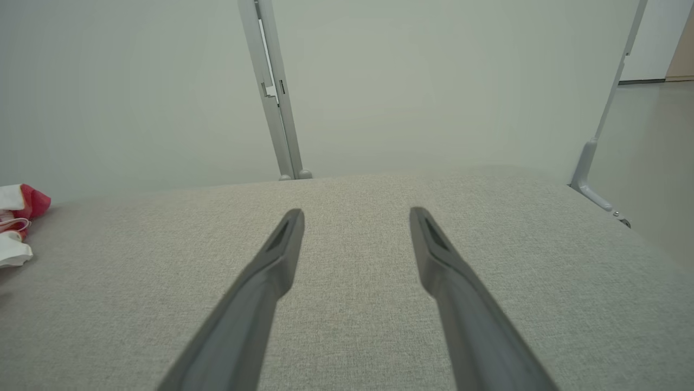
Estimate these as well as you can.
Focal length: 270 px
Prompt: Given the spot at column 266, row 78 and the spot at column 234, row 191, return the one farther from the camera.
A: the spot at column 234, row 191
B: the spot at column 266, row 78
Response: B

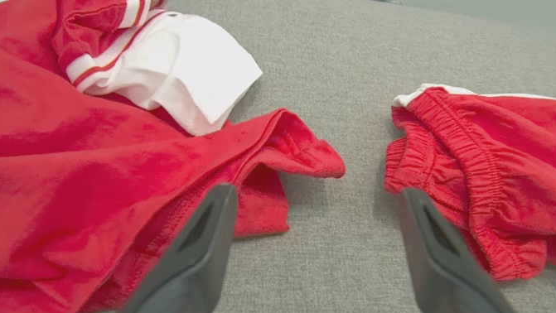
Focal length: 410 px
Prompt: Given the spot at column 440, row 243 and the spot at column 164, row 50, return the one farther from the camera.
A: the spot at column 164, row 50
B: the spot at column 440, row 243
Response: A

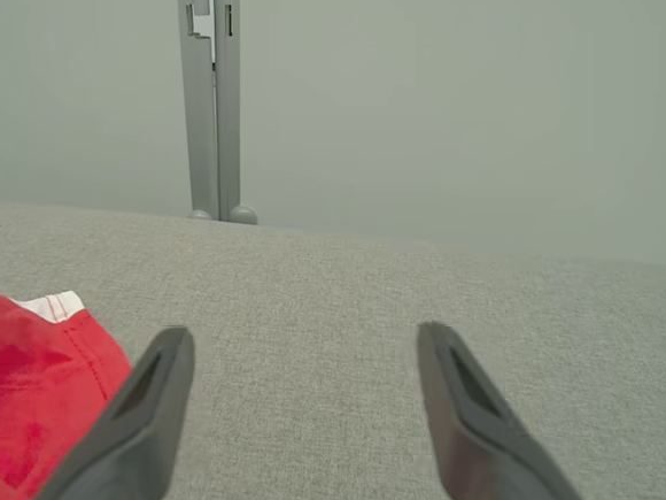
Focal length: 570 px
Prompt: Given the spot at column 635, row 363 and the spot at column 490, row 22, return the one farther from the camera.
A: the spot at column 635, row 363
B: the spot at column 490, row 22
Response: B

